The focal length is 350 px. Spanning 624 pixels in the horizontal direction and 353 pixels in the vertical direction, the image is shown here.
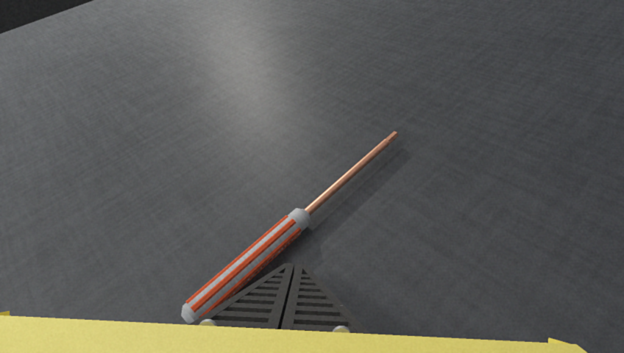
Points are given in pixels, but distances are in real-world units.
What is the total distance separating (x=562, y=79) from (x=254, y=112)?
0.23 meters

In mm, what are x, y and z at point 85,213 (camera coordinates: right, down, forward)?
(-150, 25, 235)

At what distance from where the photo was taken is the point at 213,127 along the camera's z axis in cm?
28.5

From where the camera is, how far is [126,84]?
1.218 ft

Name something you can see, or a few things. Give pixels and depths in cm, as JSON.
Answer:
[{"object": "screwdriver", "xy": [266, 248], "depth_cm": 17.7}]

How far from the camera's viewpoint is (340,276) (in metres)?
0.17

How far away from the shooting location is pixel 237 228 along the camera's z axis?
0.20m

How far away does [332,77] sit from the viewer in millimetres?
312

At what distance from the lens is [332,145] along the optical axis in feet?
0.80

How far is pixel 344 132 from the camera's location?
0.830 feet

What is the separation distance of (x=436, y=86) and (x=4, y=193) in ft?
1.11

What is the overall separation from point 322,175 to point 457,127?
0.10m

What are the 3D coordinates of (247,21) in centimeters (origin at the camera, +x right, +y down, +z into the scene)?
(-8.1, -19.5, 44.7)

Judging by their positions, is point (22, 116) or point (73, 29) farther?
point (73, 29)

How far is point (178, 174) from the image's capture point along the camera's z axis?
9.79 inches

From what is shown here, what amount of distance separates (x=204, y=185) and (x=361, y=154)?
106mm

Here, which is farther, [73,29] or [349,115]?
[73,29]

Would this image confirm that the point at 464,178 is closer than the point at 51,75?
Yes
